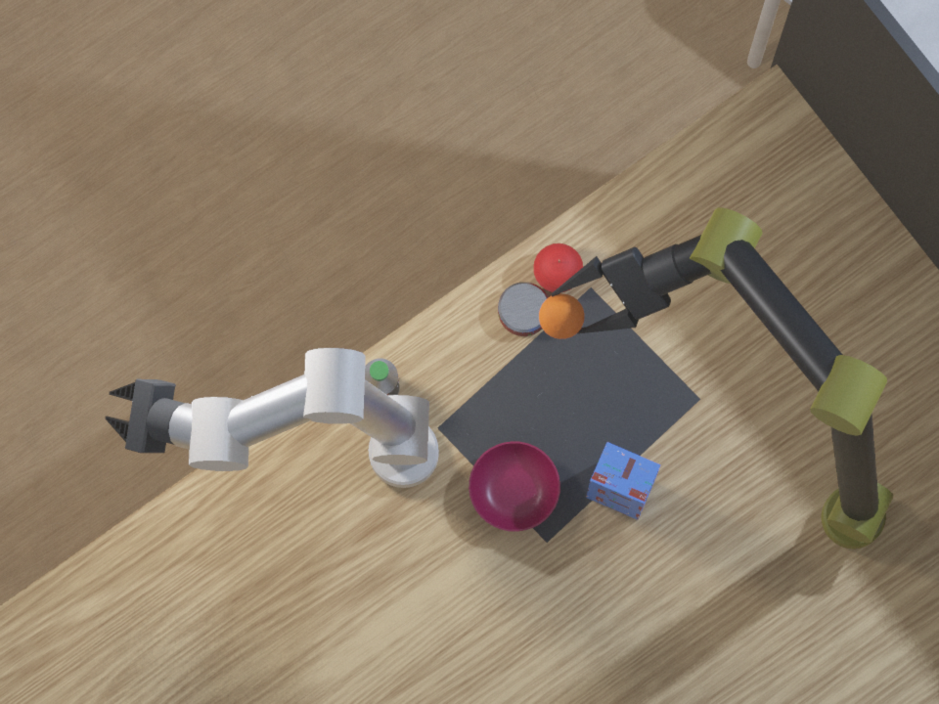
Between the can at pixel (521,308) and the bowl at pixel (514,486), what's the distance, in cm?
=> 29cm.
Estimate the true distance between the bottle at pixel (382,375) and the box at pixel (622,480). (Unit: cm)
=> 41cm.
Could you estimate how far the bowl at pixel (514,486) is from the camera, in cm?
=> 429cm.
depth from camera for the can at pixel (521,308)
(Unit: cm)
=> 432cm.
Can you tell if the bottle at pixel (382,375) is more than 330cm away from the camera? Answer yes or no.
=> Yes.
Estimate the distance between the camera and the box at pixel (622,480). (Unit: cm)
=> 414cm.
